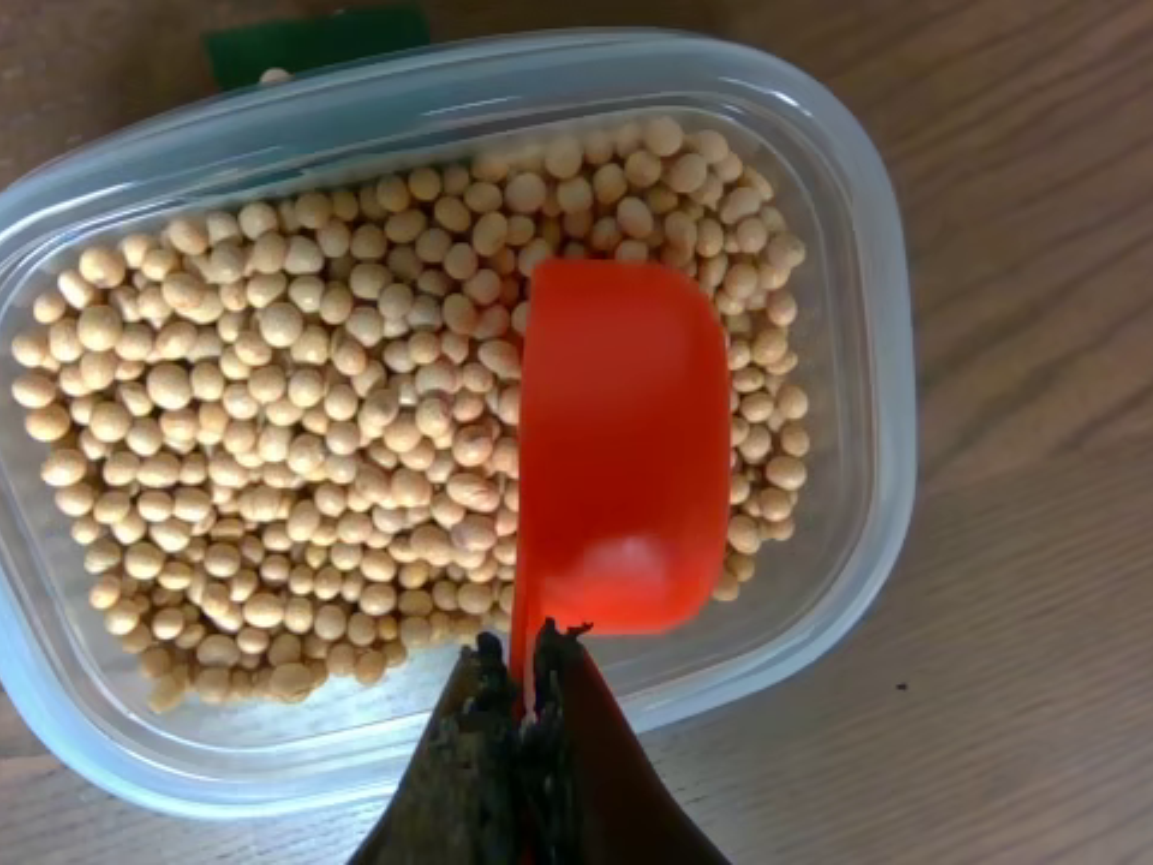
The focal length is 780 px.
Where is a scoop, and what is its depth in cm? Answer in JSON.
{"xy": [628, 376], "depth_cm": 10.7}
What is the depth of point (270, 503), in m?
0.146
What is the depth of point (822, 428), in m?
0.148
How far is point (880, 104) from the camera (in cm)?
19.3
